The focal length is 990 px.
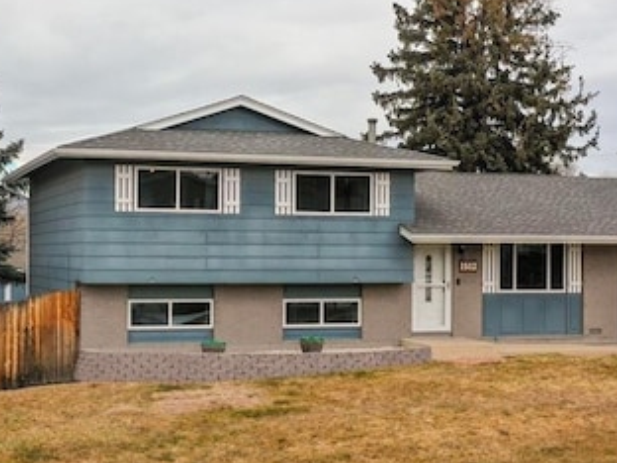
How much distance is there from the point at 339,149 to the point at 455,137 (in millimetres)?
18314

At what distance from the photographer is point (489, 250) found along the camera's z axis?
23183mm

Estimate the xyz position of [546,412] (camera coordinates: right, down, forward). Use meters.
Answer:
(3.45, 2.62, 14.44)

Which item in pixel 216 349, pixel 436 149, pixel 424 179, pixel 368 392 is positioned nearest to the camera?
pixel 368 392

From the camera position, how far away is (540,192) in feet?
86.6

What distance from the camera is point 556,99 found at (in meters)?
40.1

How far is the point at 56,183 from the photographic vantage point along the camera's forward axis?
73.7 ft

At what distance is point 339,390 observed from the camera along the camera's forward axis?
16780 mm

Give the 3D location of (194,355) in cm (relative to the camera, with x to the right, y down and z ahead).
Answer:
(-212, 231, 1870)

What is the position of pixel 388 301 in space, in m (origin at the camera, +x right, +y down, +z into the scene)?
(1.80, 1.57, 22.29)

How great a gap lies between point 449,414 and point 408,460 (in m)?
2.73

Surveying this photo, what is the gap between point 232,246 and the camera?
68.2 feet

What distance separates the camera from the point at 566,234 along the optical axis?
23.1 m

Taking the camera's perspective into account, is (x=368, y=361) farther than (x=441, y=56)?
No

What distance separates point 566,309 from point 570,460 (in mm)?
12559

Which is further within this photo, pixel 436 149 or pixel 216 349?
pixel 436 149

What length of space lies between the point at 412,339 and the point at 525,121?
19.9m

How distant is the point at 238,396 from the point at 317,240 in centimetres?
577

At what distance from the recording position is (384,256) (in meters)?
21.9

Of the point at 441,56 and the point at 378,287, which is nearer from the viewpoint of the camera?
the point at 378,287

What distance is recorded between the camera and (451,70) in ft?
131

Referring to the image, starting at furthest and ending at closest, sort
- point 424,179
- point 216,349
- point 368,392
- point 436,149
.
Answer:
point 436,149
point 424,179
point 216,349
point 368,392

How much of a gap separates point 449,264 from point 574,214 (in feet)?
12.6
